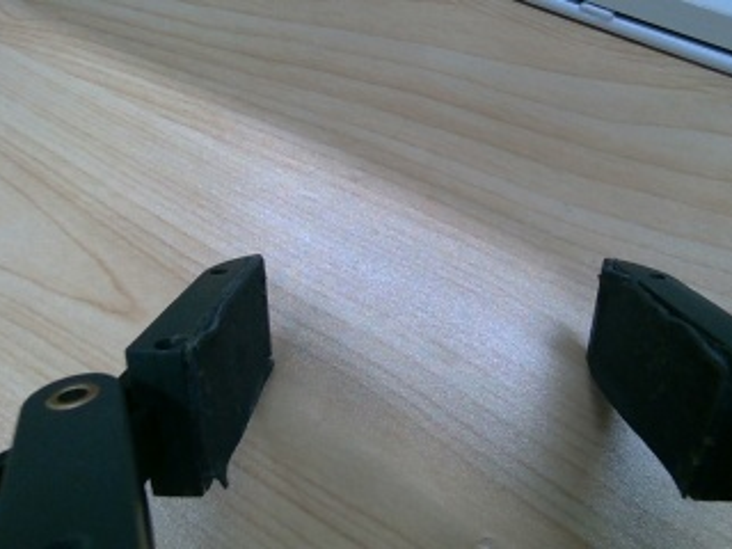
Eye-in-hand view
pixel (703, 268) depth from viewpoint = 0.113 meters
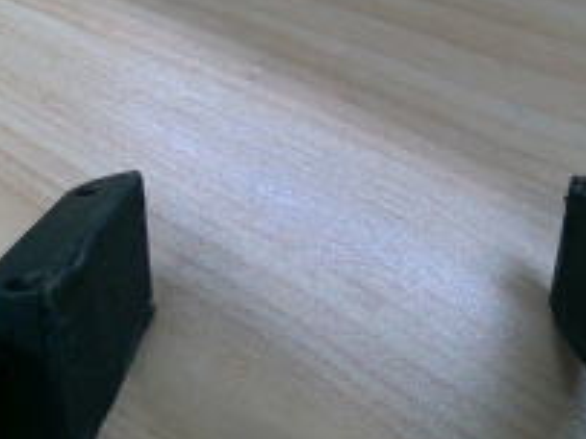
pixel (53, 272) depth from viewpoint = 0.065 meters
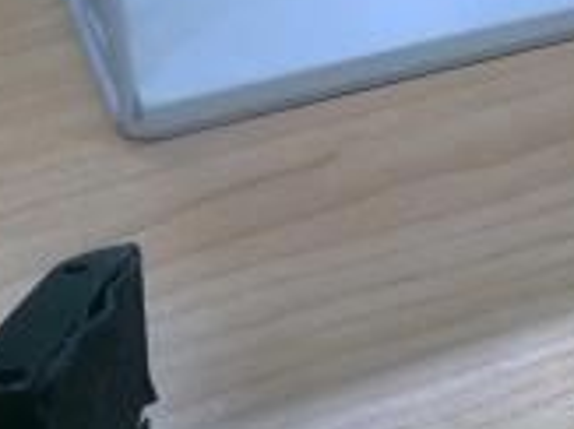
pixel (230, 68) depth from viewpoint = 0.204 meters
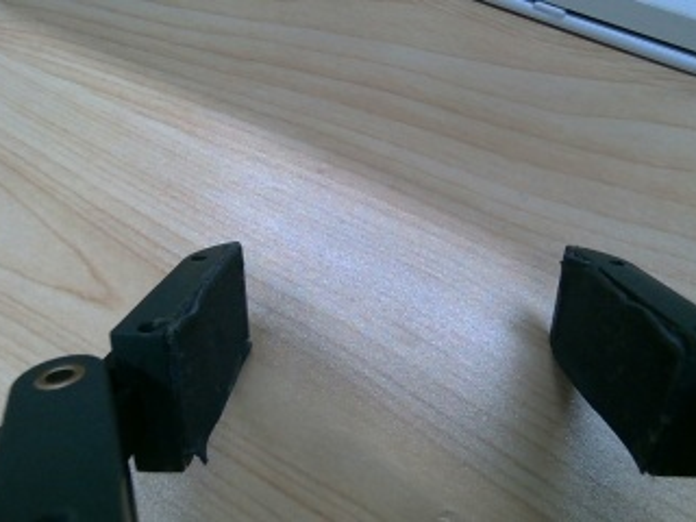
pixel (686, 157) depth from viewpoint = 0.128 meters
